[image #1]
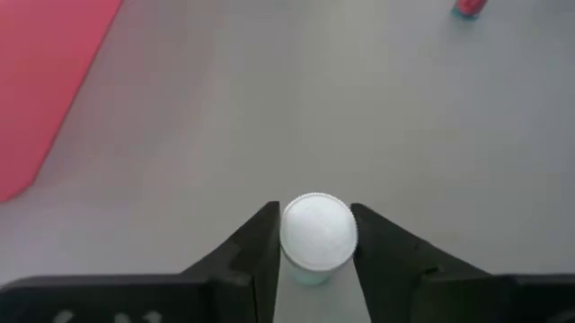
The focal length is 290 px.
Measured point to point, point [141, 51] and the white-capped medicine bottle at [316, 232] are 8.1 inches apart.
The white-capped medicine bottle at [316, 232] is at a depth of 3.7 inches.
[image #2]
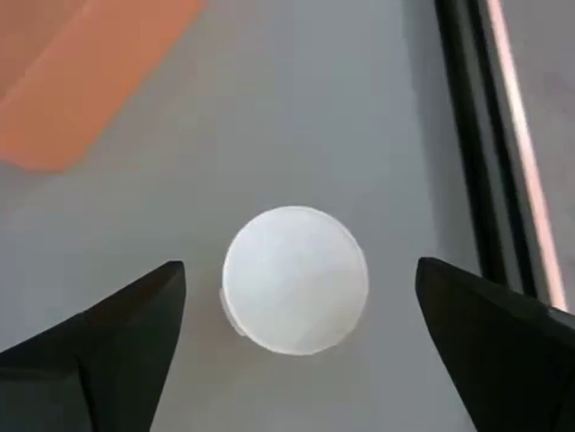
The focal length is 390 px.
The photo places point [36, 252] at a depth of 6.9 inches.
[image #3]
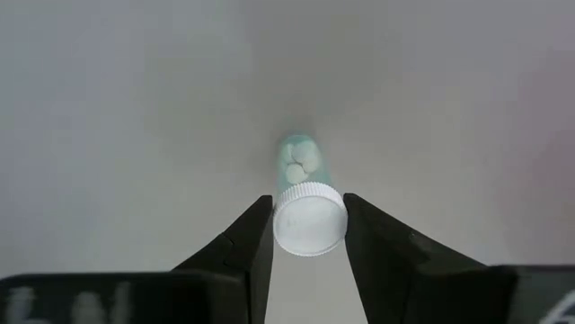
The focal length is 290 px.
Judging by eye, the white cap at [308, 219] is 3.7 inches from the camera.
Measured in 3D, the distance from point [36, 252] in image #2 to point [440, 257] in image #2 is 7.3 inches.
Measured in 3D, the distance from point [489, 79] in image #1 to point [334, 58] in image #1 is 4.3 inches.
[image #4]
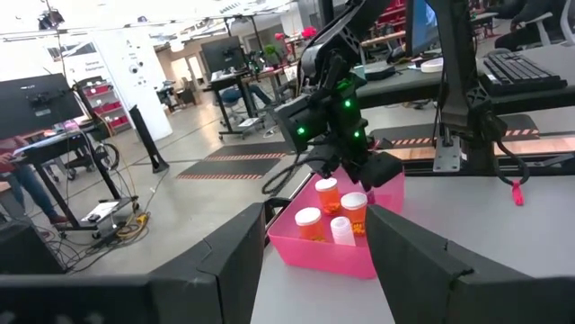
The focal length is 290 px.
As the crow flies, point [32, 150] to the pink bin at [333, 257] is 114.8 inches.
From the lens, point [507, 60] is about 38.0 inches away.
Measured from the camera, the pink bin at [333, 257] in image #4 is 17.1 inches away.
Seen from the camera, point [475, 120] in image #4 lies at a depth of 20.6 inches.
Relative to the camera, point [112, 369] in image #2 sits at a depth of 2.5 inches.
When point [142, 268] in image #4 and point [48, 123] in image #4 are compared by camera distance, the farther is point [48, 123] in image #4.
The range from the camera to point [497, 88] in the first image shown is 7.8 inches.
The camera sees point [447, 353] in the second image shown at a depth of 3.7 inches.
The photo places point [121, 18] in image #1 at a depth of 9.3 inches.
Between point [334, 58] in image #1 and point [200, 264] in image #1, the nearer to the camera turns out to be point [200, 264] in image #1.
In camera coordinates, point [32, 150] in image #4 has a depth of 92.9 inches.
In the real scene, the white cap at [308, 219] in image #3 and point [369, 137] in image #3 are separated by 2.7 inches, point to point.
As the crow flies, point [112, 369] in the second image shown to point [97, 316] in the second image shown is 0.4 inches.
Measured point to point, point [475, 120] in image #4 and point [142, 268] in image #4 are 88.5 inches apart.
